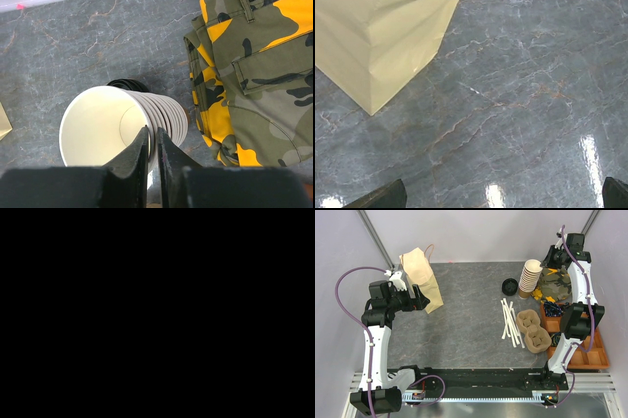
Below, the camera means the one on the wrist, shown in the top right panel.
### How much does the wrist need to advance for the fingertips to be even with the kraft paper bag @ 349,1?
Roughly 62 millimetres.

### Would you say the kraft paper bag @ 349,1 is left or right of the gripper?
Left.

